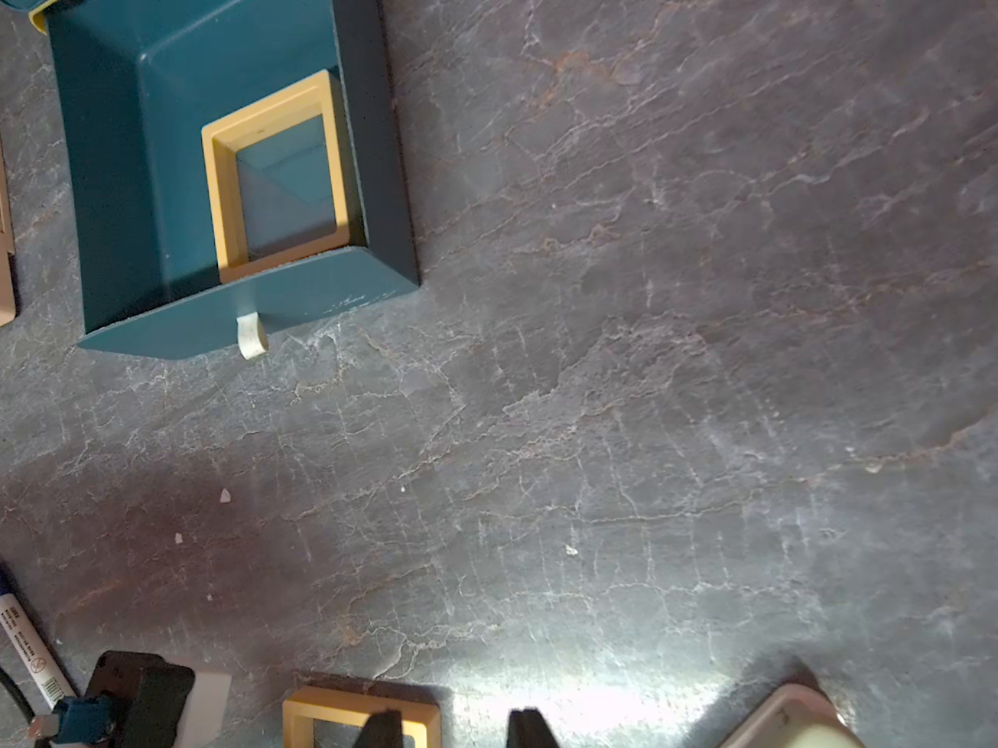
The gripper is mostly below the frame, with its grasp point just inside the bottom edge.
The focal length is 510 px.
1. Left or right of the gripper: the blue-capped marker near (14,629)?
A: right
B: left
B
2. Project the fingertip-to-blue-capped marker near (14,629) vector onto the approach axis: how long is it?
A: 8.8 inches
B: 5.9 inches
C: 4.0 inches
A
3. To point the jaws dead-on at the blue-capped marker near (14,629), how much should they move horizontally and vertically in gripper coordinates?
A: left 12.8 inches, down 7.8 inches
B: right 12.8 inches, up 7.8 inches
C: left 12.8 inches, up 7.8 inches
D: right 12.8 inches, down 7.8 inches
A
